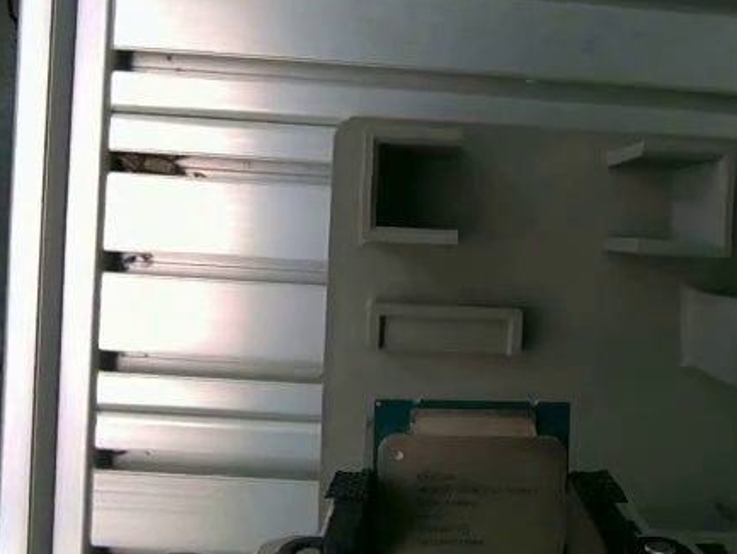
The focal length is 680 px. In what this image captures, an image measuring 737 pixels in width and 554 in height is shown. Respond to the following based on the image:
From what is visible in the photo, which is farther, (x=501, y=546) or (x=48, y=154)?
(x=48, y=154)

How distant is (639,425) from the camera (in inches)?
10.35

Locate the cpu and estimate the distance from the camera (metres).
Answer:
(468,500), 0.147 metres

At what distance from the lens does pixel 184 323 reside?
276 millimetres

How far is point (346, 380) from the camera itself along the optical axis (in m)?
0.27

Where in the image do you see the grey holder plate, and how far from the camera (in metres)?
[635, 350], 0.260 metres

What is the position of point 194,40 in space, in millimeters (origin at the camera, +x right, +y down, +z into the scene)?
(-68, -93, 265)

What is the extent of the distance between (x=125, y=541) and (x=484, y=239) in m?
0.19

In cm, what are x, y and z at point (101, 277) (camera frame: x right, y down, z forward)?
(-10.5, 0.0, 27.7)

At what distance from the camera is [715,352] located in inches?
9.20

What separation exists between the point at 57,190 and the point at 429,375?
16.3cm

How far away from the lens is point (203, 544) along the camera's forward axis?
0.28 meters

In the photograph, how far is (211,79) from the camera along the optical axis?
0.875 feet

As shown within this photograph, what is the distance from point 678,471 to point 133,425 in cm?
21.9

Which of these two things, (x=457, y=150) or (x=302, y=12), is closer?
(x=457, y=150)

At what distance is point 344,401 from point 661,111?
0.17m

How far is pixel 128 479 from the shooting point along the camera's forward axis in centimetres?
28.3

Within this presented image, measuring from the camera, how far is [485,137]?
0.840 ft

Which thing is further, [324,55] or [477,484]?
[324,55]
